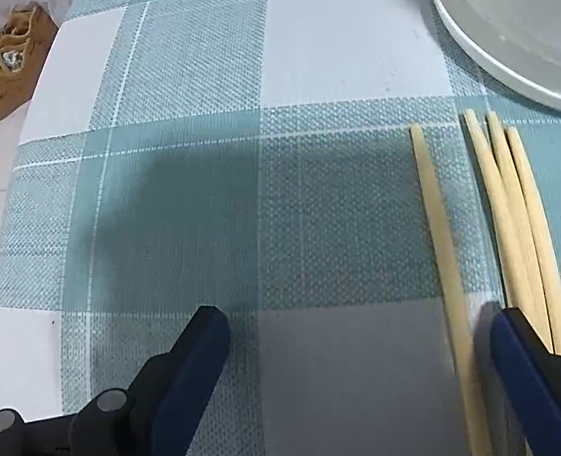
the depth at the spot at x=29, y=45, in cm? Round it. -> 69
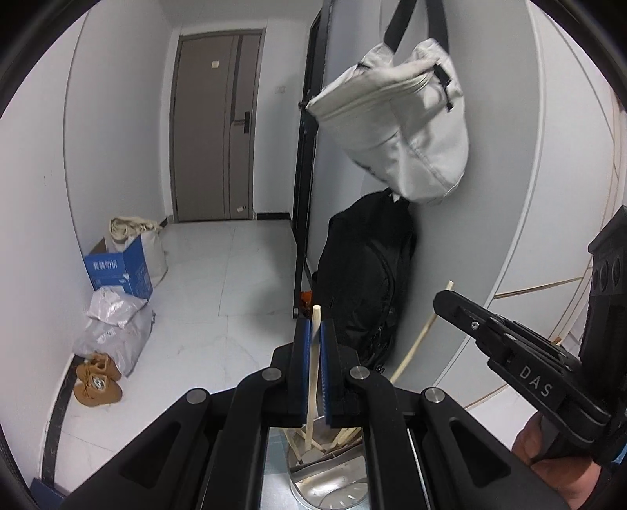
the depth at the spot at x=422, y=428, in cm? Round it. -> 6
